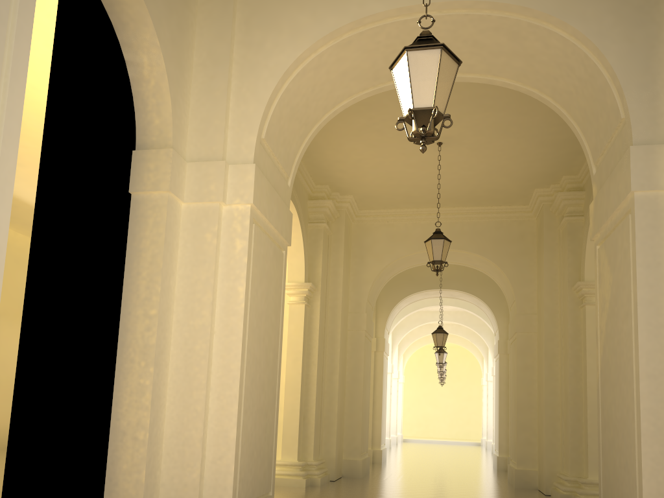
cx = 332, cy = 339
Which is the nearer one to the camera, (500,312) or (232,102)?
(232,102)

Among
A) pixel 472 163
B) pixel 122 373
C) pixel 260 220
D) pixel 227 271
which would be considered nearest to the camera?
pixel 122 373

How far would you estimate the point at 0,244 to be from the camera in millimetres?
2556

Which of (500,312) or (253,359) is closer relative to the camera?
(253,359)

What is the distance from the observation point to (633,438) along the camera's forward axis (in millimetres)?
4981

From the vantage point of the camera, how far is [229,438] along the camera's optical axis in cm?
549

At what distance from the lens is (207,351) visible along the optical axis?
5.55 metres

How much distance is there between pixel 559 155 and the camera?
10.9 m

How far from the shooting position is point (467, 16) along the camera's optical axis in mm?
5847

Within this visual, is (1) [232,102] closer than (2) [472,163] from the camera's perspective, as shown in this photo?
Yes

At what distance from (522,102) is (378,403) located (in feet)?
35.8

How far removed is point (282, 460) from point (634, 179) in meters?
8.68

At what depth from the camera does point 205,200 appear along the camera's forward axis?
574 centimetres

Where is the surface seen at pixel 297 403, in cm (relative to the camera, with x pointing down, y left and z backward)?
(135, 72, -1195)

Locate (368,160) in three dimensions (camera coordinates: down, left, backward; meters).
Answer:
(-3.62, -0.74, -11.47)

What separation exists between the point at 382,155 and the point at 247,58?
5562 mm

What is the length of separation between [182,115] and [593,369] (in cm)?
880

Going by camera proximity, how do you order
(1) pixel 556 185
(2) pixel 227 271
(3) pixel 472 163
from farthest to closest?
(1) pixel 556 185 → (3) pixel 472 163 → (2) pixel 227 271

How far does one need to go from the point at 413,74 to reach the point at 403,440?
32113 mm

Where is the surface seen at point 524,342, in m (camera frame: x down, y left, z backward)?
(0.06, -4.51, -13.27)

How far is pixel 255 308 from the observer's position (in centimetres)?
597

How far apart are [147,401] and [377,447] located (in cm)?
1346

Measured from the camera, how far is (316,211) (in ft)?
41.8
